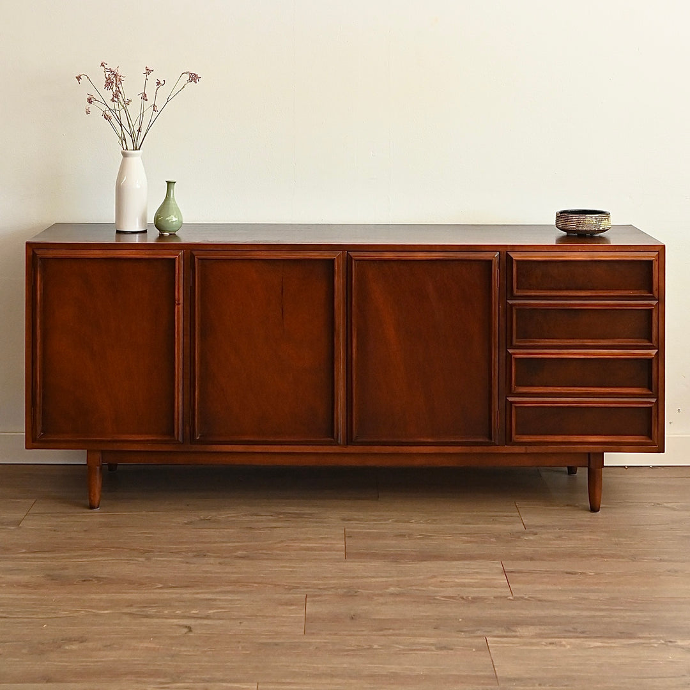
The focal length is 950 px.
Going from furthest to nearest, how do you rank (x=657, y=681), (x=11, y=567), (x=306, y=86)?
(x=306, y=86)
(x=11, y=567)
(x=657, y=681)

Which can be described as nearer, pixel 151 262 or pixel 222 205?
pixel 151 262

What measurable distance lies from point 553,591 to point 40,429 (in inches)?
58.7

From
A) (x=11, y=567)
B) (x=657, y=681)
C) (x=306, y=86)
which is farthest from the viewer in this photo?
(x=306, y=86)

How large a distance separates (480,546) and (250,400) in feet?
2.50

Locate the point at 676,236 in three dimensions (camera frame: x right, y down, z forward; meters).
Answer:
(1.10, -0.36, 3.15)

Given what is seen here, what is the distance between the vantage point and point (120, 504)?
9.34 feet

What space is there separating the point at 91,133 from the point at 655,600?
86.6 inches

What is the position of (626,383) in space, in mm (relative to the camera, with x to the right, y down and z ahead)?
(804, 109, 2701)

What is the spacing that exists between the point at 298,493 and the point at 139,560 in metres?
0.64

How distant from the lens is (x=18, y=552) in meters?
2.47

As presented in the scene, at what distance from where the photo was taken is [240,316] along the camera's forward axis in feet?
8.79

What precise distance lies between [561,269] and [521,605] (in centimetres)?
95

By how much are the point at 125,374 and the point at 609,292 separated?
139cm

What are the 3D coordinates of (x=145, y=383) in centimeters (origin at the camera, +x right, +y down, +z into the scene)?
(-57, 11, 270)

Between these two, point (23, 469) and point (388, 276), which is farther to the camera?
point (23, 469)

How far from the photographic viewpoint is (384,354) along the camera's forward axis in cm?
269

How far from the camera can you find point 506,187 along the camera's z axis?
3131 mm

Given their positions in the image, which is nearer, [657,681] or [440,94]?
[657,681]

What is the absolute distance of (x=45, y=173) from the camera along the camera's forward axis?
3107 mm

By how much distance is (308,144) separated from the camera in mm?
3107

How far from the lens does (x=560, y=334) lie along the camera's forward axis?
2680mm

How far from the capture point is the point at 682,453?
3225mm
